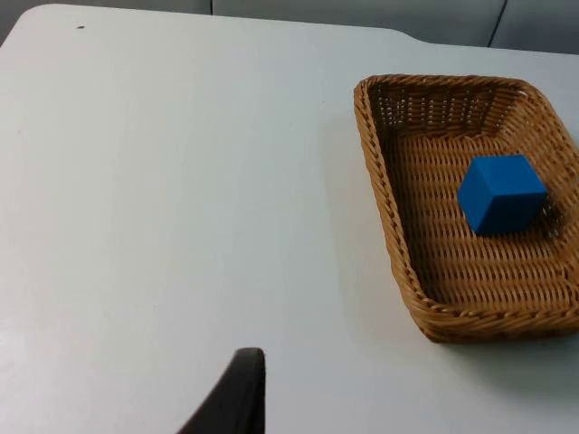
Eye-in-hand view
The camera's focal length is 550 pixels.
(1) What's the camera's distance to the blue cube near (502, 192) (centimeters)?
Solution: 47.5 cm
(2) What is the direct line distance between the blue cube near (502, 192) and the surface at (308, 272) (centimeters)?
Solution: 17.9 cm
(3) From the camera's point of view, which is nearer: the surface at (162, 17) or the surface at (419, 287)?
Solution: the surface at (419, 287)
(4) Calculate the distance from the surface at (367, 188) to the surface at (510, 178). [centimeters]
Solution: 13.5 cm
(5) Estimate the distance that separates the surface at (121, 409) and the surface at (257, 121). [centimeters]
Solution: 34.1 cm
